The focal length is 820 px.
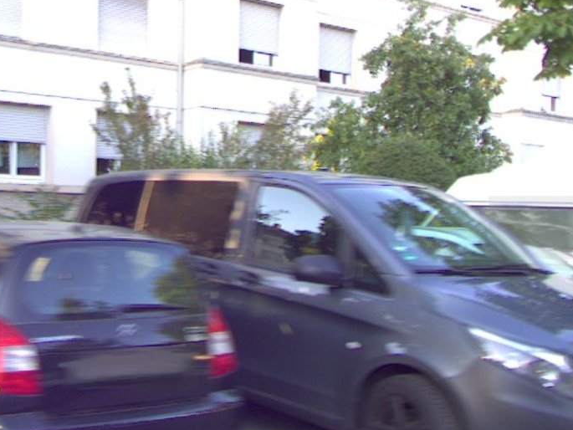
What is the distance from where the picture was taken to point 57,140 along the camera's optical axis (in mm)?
17865

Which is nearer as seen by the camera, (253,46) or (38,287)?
(38,287)

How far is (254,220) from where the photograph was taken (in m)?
6.39

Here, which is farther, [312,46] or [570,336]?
[312,46]

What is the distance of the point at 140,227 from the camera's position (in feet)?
14.5

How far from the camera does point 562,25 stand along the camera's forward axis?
463 inches

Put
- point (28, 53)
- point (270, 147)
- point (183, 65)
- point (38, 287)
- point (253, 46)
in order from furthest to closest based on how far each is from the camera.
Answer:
point (253, 46), point (183, 65), point (28, 53), point (270, 147), point (38, 287)

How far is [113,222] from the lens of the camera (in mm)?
4523

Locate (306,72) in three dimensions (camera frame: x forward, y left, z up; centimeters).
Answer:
(2267, -44, 364)

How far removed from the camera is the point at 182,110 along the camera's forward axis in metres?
20.2

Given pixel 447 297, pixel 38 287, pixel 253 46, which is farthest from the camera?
pixel 253 46

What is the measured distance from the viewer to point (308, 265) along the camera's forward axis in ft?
17.3

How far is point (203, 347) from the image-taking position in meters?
4.33

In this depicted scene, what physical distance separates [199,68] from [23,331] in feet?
55.3

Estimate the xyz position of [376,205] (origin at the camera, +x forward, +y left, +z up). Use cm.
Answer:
(721, -70, 7)

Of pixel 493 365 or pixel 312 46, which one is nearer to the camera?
pixel 493 365

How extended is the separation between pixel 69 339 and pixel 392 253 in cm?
228

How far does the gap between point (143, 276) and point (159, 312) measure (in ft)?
0.65

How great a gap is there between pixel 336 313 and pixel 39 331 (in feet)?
7.30

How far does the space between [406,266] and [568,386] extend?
40.3 inches

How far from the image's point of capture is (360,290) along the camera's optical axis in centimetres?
525

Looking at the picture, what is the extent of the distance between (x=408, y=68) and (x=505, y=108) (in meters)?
11.7

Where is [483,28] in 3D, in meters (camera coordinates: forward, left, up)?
(12.02, -2.53, 2.41)
